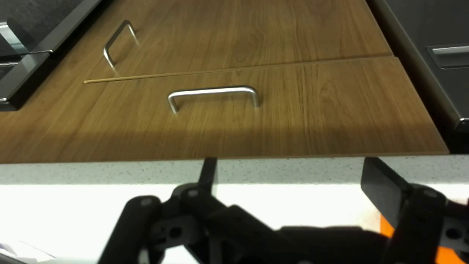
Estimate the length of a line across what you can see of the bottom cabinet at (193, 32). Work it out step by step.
Real size ≈ 53.2 cm
Opposite edges: (80, 42), (374, 17)
Size in pixels = √((374 - 80)² + (42 - 17)²) = 295 px
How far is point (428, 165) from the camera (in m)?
0.21
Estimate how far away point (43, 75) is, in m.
0.47
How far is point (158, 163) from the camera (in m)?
0.27
